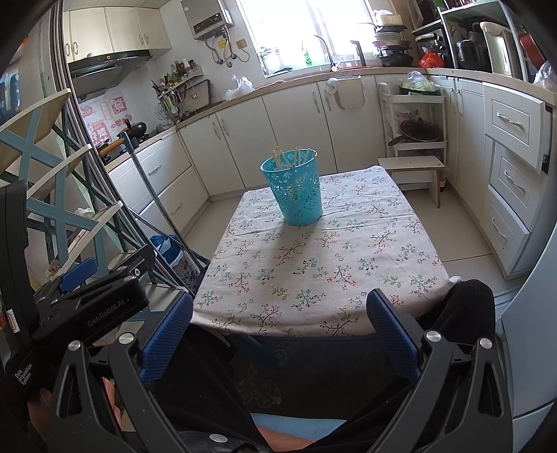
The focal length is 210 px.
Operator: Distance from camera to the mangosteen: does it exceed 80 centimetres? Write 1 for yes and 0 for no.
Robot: Not found.
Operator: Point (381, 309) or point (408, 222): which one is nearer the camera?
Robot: Point (381, 309).
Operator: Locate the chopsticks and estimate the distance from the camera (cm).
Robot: (283, 157), 52.7 centimetres
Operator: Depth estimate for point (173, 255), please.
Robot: 89.8 centimetres.
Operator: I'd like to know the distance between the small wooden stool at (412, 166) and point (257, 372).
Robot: 119.4 centimetres.
